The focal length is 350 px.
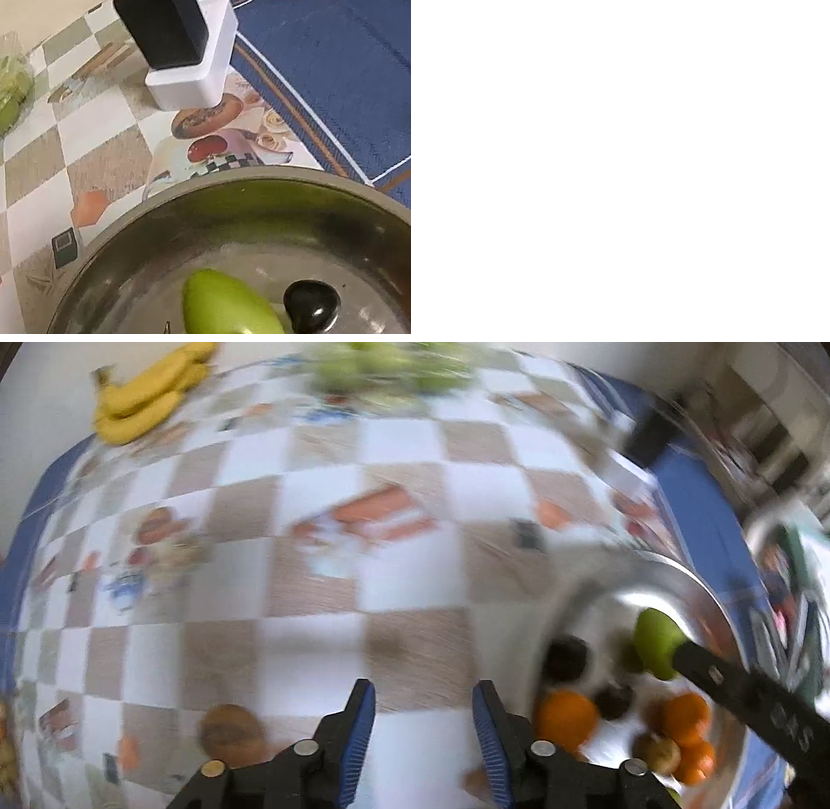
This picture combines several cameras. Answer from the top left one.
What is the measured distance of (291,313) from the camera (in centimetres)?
14.4

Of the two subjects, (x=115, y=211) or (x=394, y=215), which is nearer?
(x=394, y=215)

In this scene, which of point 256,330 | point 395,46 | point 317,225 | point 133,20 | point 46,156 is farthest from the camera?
point 46,156

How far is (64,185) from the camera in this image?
0.839 feet

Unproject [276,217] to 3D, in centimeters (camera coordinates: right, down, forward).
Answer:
(3.6, 2.5, 17.5)

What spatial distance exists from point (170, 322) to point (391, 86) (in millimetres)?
212

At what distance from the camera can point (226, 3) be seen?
0.28 meters

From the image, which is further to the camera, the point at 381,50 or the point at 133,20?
the point at 381,50

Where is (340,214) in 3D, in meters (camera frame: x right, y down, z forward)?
(0.064, 0.020, 0.158)

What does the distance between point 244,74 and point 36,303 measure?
0.22 m

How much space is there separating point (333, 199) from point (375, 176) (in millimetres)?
49

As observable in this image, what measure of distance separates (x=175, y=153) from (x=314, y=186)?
106 millimetres

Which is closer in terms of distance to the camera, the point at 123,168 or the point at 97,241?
the point at 97,241

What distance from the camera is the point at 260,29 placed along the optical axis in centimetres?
29.0

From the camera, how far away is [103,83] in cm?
31.3

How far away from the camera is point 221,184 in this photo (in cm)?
17.5

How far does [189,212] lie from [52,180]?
0.468ft

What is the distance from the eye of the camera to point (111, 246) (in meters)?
0.18

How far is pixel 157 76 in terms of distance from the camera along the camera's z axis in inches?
9.65

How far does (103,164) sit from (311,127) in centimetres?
14.8

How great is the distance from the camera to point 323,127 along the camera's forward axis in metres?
0.21

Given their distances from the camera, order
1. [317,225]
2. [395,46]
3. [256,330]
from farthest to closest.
[395,46] > [317,225] > [256,330]

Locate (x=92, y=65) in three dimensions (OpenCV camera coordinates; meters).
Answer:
(-0.111, -0.108, 0.337)
